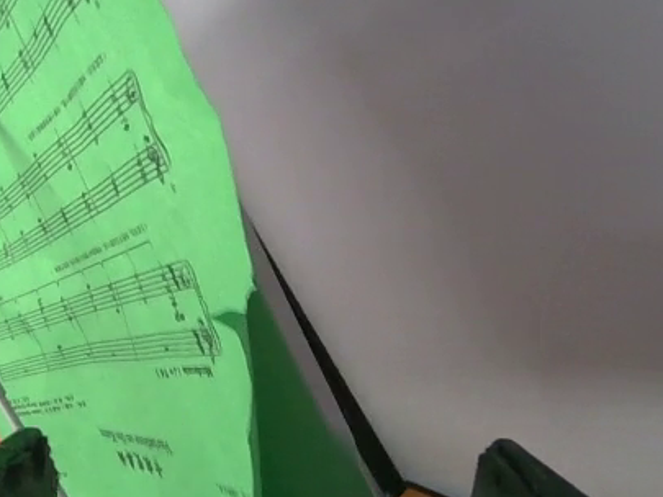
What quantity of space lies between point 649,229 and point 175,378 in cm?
38.1

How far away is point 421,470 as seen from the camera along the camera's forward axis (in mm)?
923

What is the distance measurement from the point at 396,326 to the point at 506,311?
0.582 feet

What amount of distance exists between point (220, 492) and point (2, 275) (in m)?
0.136

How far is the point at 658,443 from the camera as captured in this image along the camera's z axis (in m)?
0.560

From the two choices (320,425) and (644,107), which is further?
(644,107)

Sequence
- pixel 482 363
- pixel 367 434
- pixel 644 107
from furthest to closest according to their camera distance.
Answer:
1. pixel 367 434
2. pixel 482 363
3. pixel 644 107

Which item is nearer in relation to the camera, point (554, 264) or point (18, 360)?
point (18, 360)

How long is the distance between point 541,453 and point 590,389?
0.139 m

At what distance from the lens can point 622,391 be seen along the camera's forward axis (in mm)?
557

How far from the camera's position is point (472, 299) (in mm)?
634

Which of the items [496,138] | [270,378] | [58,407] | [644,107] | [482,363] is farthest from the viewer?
[482,363]

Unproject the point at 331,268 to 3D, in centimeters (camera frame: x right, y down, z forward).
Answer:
(-0.2, 2.5, 80.0)

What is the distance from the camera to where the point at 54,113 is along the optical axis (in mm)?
184

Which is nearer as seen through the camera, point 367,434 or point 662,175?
point 662,175

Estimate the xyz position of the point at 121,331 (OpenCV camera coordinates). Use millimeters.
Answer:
(-66, 26, 195)

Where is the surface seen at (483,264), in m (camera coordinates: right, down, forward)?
(0.135, 0.014, 0.595)

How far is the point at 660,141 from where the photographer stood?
417mm

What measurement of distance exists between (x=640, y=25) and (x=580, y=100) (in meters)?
0.064

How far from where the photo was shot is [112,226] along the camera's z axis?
181 millimetres

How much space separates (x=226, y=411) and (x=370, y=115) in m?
0.468

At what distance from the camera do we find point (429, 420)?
823mm

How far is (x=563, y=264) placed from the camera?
52.7 centimetres
